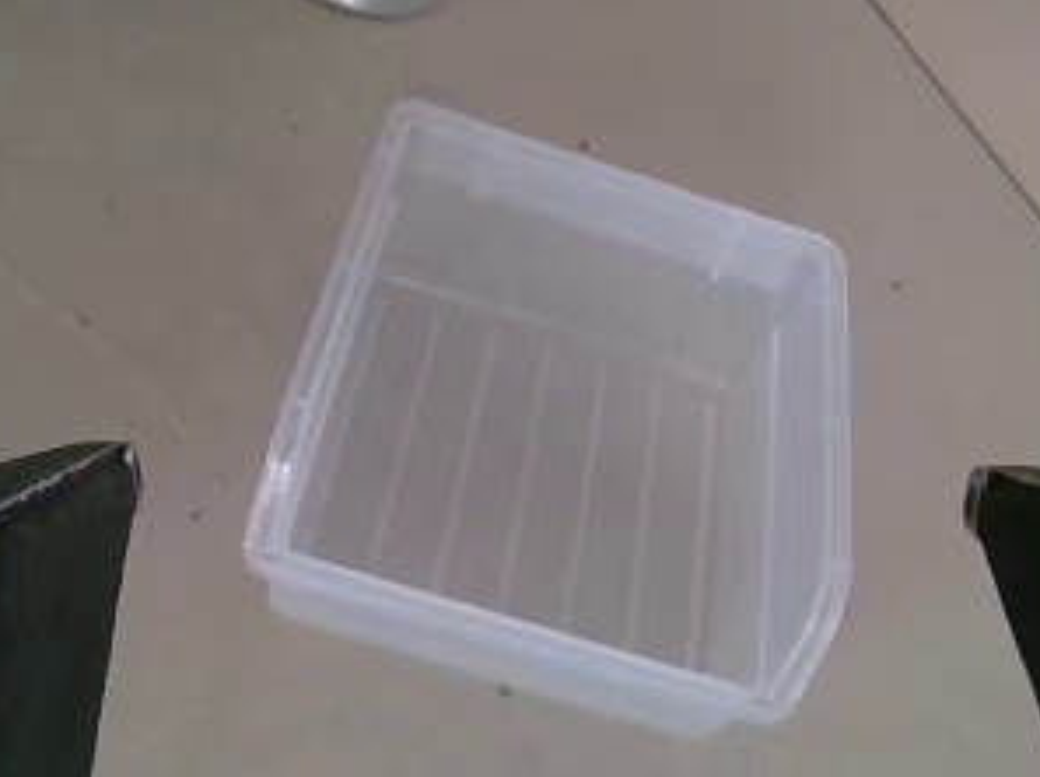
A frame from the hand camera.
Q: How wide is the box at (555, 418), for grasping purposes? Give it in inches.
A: 4.5 inches
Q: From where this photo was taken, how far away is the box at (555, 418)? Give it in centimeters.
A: 30.5 centimeters
